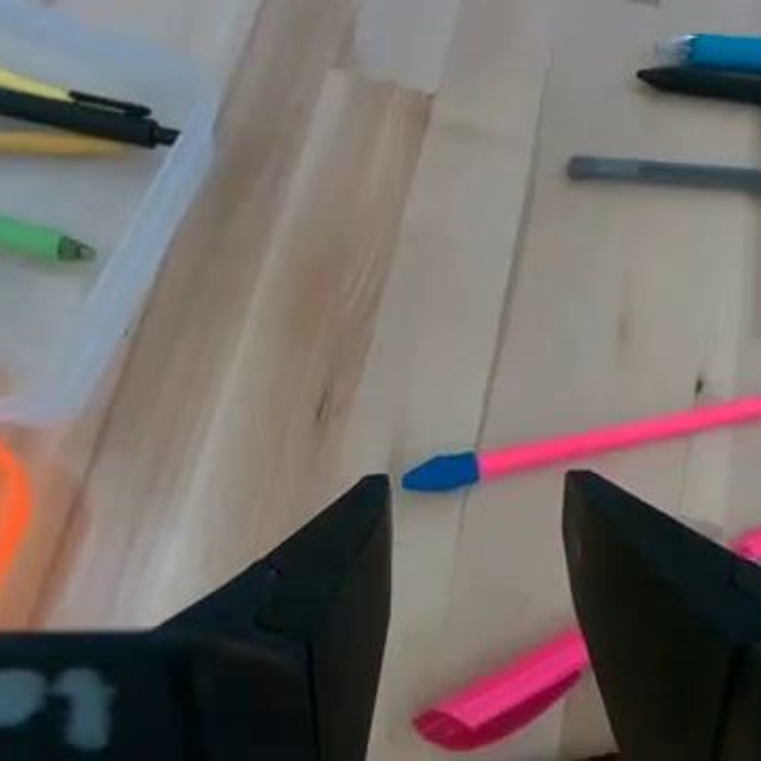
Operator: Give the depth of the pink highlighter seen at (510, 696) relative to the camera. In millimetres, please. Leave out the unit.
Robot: 203
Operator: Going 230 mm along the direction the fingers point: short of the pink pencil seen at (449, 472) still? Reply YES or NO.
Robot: NO.
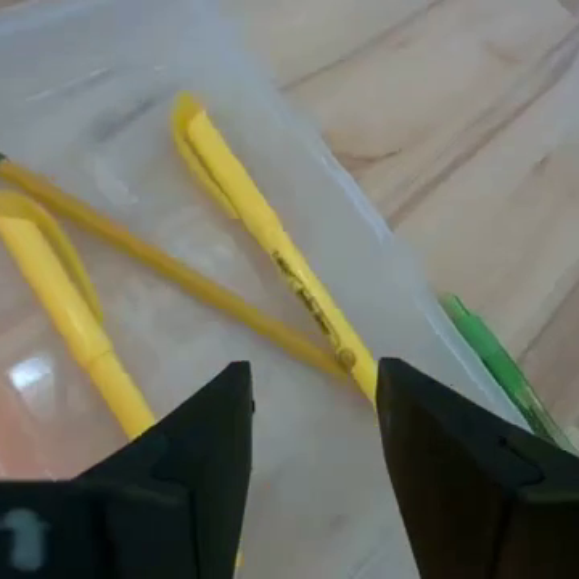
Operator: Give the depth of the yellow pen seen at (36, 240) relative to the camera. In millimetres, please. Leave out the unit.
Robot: 165
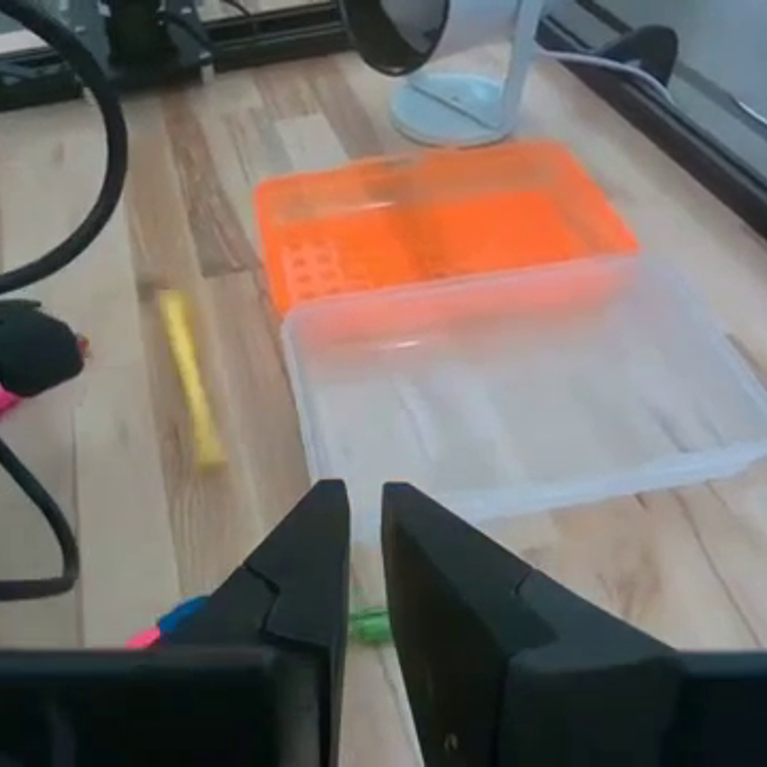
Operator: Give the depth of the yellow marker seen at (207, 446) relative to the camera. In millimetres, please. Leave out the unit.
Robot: 365
